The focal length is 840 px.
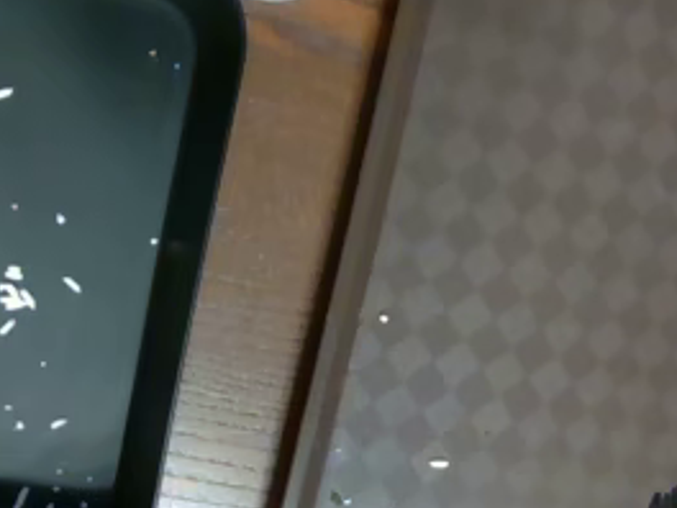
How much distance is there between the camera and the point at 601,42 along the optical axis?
28.3cm

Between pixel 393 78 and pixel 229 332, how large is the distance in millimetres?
97

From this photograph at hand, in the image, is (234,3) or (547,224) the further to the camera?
(547,224)

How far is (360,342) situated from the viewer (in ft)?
0.91

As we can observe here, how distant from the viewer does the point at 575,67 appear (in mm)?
282

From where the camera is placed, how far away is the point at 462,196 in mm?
279

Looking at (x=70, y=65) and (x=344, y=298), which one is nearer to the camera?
(x=70, y=65)

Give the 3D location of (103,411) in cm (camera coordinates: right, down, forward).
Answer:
(-7.5, 5.0, 26.1)

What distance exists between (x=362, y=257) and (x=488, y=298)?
4.7 cm

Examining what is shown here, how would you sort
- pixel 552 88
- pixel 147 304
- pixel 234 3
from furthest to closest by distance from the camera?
pixel 552 88 → pixel 147 304 → pixel 234 3

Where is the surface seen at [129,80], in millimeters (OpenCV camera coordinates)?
(-64, -52, 248)

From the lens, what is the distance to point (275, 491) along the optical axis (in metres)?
0.28

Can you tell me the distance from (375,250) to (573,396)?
0.09 meters

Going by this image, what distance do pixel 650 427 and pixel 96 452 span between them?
19.6 centimetres

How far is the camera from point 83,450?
0.26 meters

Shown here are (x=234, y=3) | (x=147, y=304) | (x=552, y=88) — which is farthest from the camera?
(x=552, y=88)

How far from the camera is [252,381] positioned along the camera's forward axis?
273 mm

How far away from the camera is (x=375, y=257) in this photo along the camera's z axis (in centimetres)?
27.5

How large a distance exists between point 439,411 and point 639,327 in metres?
0.08

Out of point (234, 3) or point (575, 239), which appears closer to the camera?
point (234, 3)

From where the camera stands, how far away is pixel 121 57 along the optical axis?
24.6 centimetres

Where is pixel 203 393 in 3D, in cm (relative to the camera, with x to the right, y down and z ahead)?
(-4.4, 4.5, 27.0)

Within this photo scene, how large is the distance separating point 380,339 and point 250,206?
63mm
